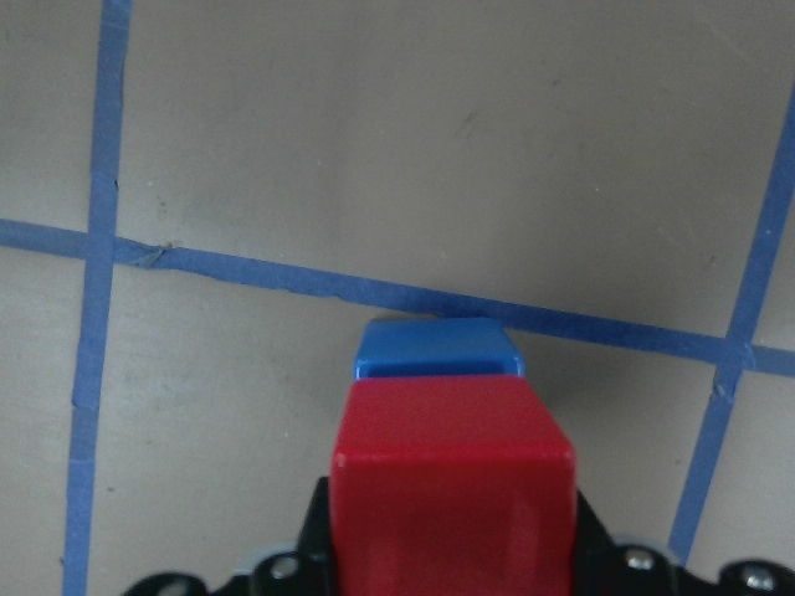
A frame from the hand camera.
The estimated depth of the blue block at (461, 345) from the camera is 7 in.
